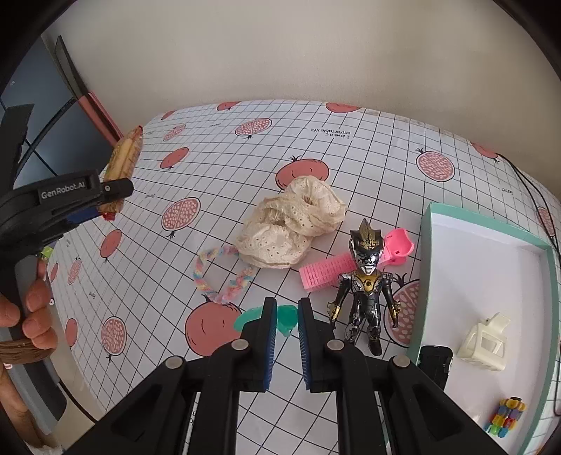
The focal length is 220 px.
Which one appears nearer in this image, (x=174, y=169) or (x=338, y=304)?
(x=338, y=304)

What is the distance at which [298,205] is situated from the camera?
0.649 ft

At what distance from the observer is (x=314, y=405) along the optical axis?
152 mm

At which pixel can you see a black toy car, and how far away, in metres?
(435, 361), 0.123 metres

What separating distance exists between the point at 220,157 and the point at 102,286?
309mm

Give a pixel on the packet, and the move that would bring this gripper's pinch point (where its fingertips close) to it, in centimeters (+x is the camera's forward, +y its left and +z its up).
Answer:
(124, 158), offset (2.5, 15.6, 12.3)

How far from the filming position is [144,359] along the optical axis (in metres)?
0.20

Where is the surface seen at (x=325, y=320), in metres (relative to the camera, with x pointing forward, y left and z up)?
(0.189, -0.037, -0.067)

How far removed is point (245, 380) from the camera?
0.208 ft

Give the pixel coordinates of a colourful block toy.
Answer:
(505, 420)

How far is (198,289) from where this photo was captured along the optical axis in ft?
0.76

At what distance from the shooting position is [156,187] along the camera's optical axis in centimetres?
35.1

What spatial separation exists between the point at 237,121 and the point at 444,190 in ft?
1.33

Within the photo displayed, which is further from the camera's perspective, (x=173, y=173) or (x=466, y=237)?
(x=173, y=173)

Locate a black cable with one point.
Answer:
(533,196)

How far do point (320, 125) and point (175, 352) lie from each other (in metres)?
0.40

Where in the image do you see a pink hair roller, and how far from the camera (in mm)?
(324, 271), 184 mm

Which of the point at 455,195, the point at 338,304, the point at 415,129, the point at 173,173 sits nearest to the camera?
the point at 338,304

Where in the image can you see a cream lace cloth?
(291, 228)

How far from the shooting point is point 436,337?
152mm

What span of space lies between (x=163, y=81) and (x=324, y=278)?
88.0 cm

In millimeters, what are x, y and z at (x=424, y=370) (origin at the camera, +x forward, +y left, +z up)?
(123, -110, -97)

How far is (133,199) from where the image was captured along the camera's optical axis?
0.36m
